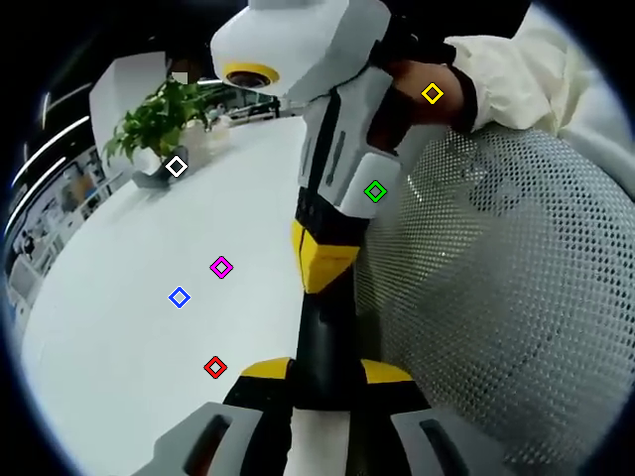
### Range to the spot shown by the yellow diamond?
roughly 70mm

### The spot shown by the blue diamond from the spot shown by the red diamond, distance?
roughly 86mm

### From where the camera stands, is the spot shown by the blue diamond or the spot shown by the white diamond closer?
the spot shown by the blue diamond

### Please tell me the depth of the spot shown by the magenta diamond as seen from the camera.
roughly 187mm

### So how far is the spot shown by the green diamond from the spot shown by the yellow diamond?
roughly 63mm

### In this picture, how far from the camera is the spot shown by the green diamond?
roughly 80mm

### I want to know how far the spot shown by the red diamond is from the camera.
roughly 116mm

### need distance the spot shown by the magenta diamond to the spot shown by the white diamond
roughly 453mm

